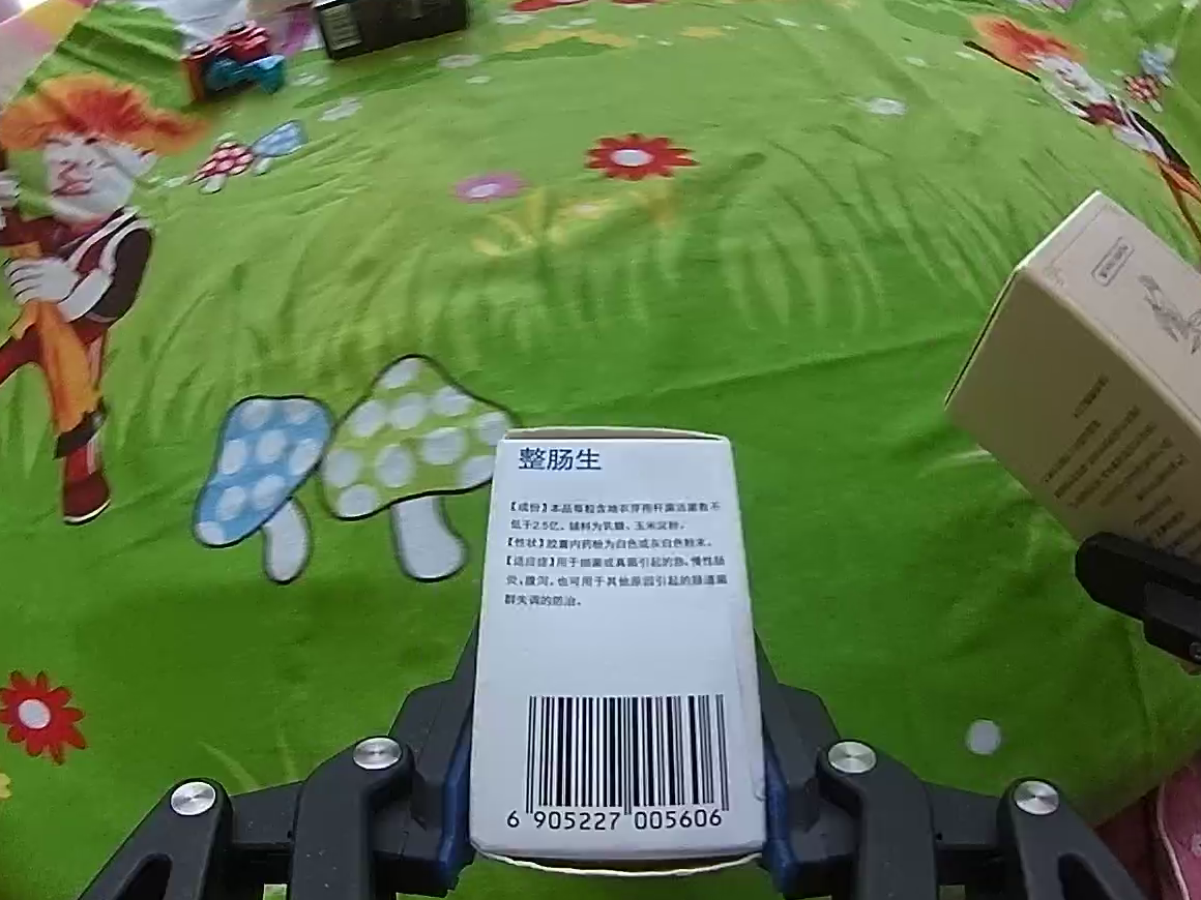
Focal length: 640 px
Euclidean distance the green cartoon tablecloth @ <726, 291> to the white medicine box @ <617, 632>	5.3 inches
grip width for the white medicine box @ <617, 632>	1.6 inches
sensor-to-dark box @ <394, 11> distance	10.4 inches
